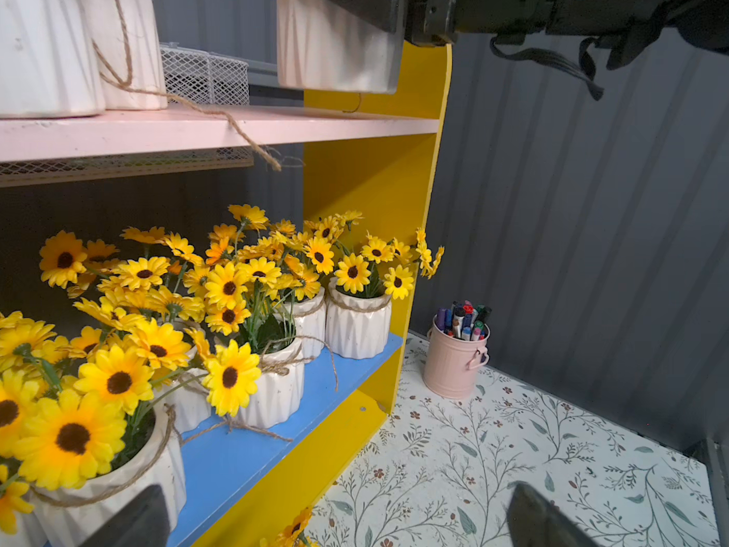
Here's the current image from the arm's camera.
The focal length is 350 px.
Tell me if the twine near (124, 84) is on the left or right side of the fingertips as seen in the image.
Left.
In this photo, is the gripper on the left or the right side of the blue board near (220, 475)?
Right.
Which direction in the image, down or up, should the blue board near (220, 475) be moved toward the twine near (124, 84)?
Up.
Look at the twine near (124, 84). Is the blue board near (220, 475) closer to the camera than that, or farther?
Farther.
